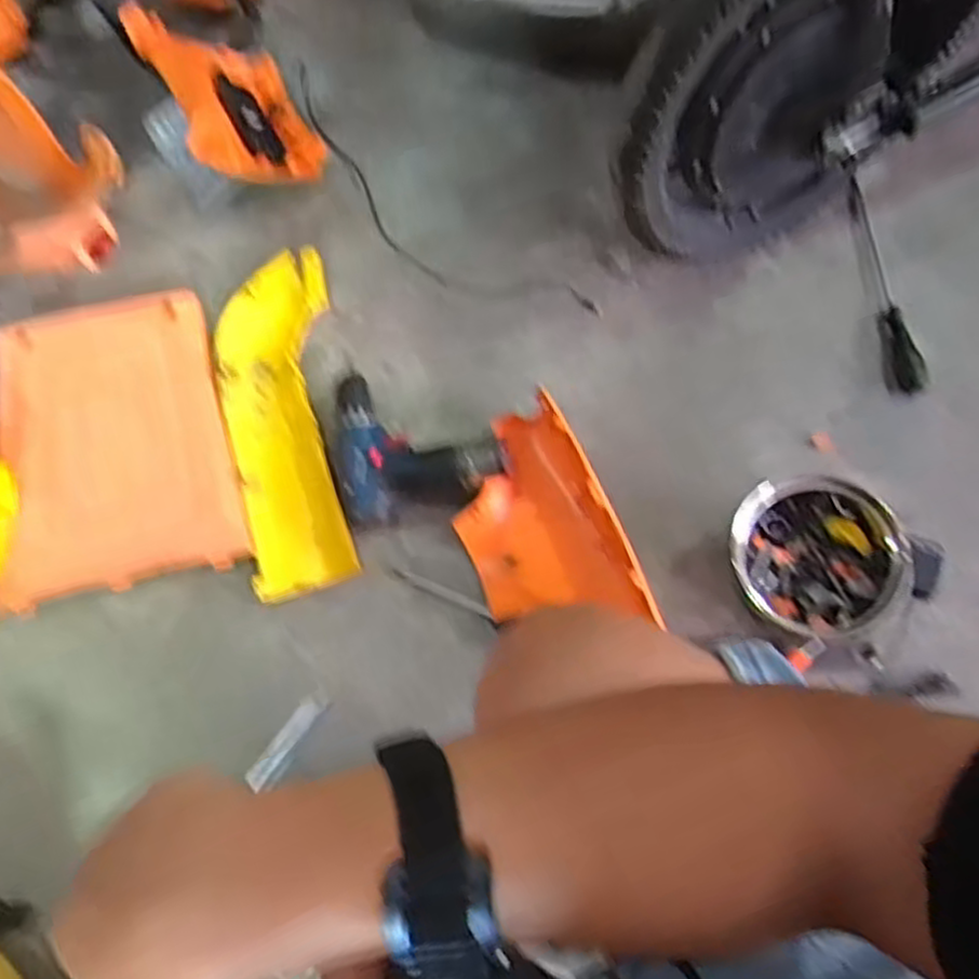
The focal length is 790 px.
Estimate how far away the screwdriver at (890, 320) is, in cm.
97.8
